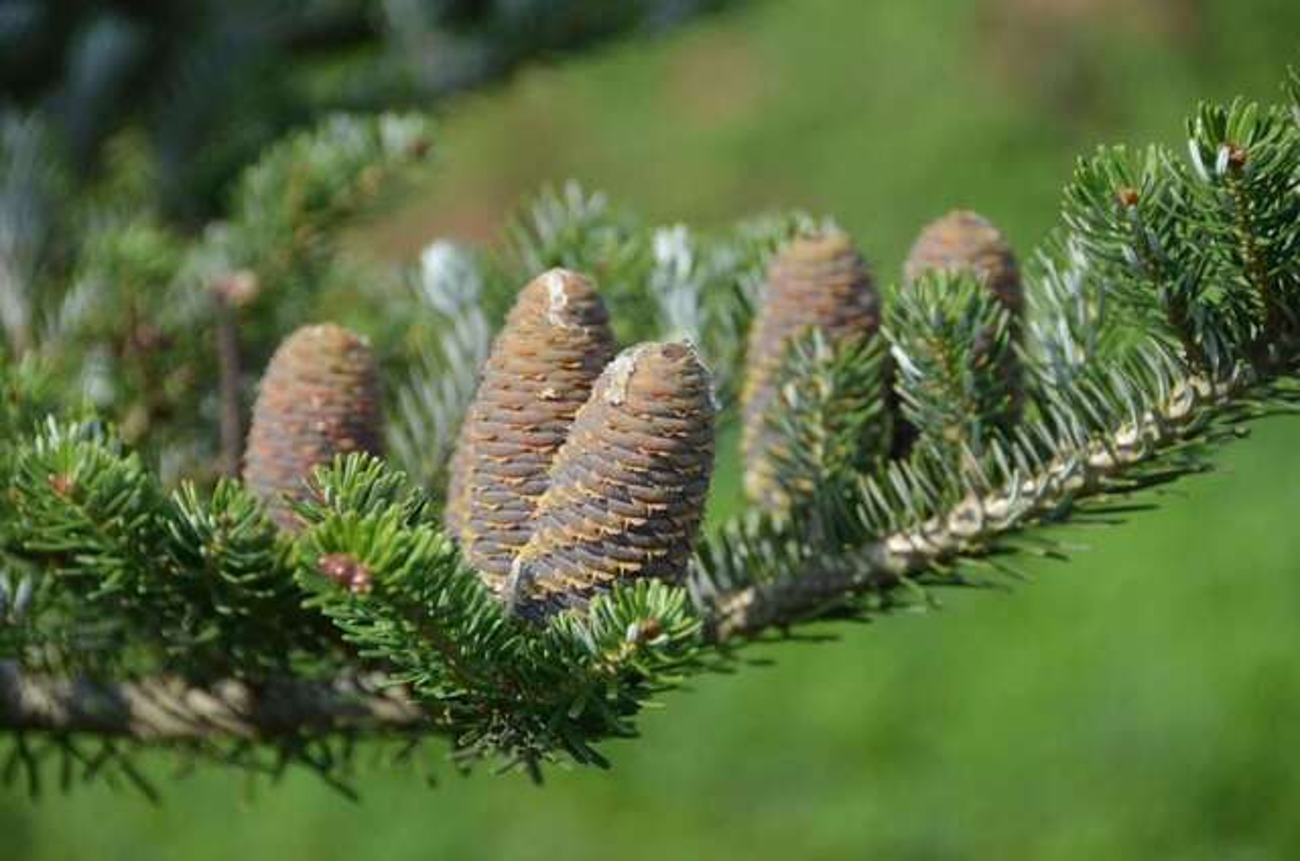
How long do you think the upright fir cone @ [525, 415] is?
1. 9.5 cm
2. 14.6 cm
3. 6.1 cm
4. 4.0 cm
3
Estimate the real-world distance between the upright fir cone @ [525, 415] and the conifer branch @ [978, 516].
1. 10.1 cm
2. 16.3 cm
1
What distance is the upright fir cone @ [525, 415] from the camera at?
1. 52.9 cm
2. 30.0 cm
1
